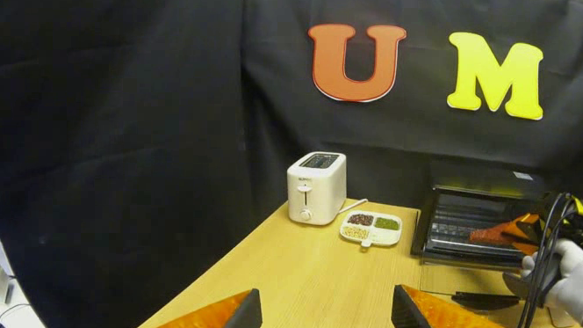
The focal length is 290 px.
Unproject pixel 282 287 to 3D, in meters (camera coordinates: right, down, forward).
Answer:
(-0.024, 0.259, 0.478)

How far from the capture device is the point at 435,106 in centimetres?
75.4

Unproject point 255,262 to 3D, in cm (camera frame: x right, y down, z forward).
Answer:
(-8.1, 23.1, 55.2)

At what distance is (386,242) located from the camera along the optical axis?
0.597 meters

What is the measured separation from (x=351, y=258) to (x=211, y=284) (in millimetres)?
300

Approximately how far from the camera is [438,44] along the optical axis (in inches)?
27.89

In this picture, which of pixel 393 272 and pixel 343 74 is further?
pixel 343 74

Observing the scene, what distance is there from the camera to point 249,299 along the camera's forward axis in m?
0.130

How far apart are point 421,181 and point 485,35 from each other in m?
0.589

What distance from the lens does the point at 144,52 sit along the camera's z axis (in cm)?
65.2

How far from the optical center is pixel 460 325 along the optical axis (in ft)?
0.271

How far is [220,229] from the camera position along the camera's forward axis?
94.7cm

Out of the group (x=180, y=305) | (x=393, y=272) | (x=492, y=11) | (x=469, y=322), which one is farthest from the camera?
(x=492, y=11)

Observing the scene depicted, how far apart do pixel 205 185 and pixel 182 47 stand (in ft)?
1.611

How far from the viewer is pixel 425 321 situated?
0.093m

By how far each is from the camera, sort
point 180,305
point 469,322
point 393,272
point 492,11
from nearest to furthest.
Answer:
point 469,322 → point 180,305 → point 393,272 → point 492,11

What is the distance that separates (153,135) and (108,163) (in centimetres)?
15.9

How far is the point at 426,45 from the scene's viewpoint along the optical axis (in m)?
0.725

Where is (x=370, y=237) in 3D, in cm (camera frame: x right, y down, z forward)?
(18.4, 19.7, 61.8)

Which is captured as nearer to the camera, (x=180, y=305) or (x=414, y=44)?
(x=180, y=305)

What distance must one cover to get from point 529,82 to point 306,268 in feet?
2.923

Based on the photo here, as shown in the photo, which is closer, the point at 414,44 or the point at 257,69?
the point at 414,44

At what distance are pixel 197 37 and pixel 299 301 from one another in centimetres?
82.3
